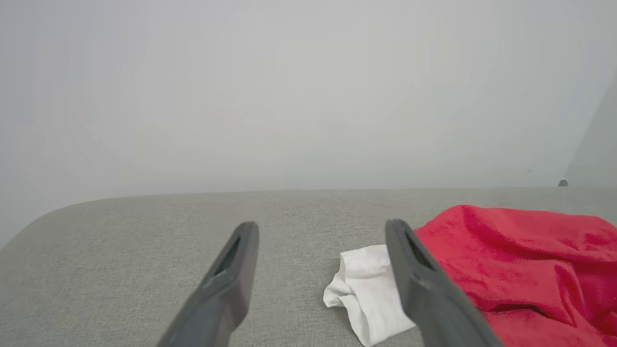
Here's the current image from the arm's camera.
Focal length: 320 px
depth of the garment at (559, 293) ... 217 millimeters
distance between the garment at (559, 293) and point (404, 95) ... 418 millimeters
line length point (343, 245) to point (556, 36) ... 571 millimeters
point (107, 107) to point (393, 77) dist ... 466 millimeters
